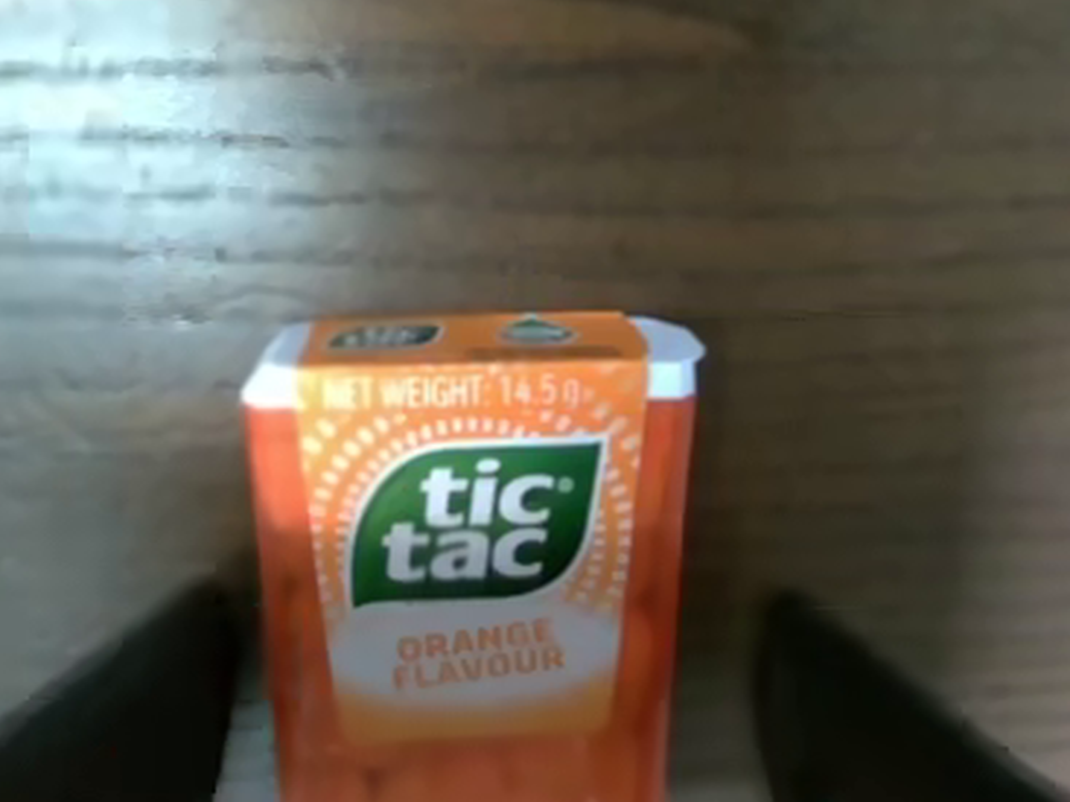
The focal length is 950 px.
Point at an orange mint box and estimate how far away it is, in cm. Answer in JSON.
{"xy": [467, 435], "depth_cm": 7.7}
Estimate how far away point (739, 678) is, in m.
0.10
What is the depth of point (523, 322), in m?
0.09
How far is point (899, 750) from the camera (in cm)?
7.1
